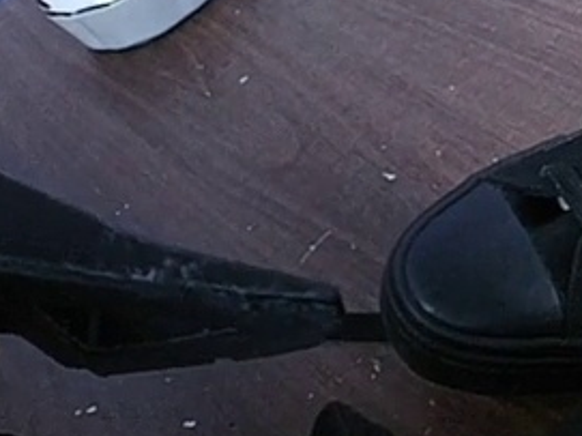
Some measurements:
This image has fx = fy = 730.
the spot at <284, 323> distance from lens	5.1 inches
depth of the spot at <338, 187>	12.5 inches
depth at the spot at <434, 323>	8.3 inches
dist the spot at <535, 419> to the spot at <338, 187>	5.4 inches
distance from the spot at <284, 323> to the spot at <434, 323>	3.7 inches
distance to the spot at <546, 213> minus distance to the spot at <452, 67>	-4.8 inches
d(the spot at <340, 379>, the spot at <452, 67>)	6.4 inches
